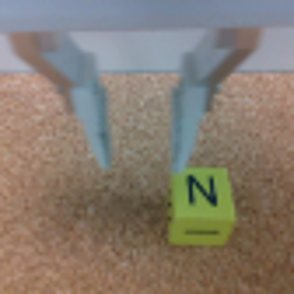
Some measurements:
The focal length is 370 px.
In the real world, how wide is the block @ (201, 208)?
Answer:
Approximately 4 cm.
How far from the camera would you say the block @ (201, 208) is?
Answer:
Approximately 21 cm.
